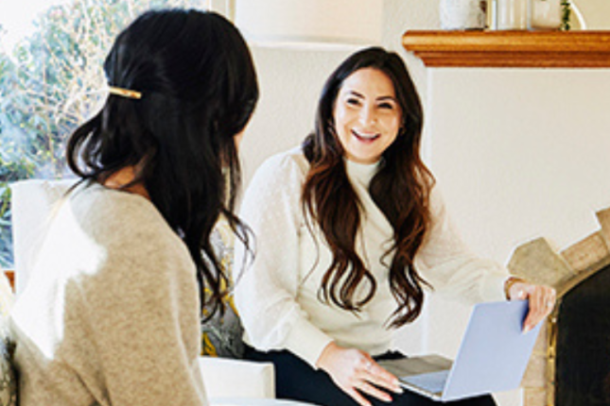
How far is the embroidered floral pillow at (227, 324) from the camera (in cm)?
239.8
